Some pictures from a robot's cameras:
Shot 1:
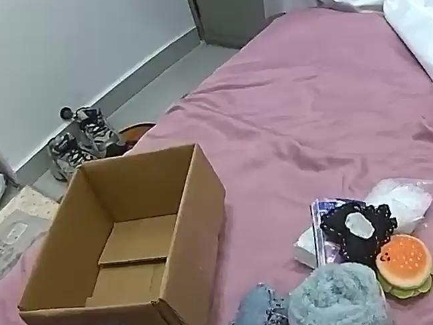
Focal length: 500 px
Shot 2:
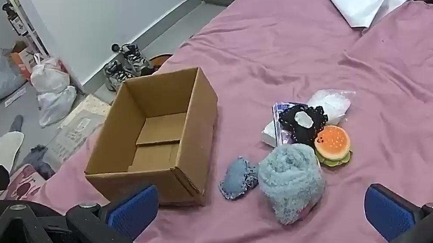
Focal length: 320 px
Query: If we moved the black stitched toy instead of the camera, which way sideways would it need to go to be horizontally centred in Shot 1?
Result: left
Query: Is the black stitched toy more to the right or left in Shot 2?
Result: right
